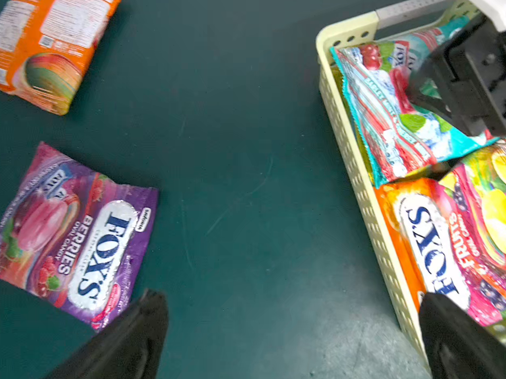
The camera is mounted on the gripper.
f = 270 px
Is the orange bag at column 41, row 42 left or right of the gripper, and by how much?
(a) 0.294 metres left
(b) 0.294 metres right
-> a
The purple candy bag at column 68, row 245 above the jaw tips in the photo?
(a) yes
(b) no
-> a
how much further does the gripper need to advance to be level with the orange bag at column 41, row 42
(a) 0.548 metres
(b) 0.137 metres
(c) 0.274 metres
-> c
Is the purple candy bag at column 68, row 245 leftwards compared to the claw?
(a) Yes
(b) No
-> a
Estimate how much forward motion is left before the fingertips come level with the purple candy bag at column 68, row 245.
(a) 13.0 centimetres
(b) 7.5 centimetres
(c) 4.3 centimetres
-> a
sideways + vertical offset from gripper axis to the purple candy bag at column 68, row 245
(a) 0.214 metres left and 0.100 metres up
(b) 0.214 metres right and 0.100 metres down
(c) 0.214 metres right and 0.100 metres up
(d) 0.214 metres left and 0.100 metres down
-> d
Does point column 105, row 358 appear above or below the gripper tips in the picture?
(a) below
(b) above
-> a
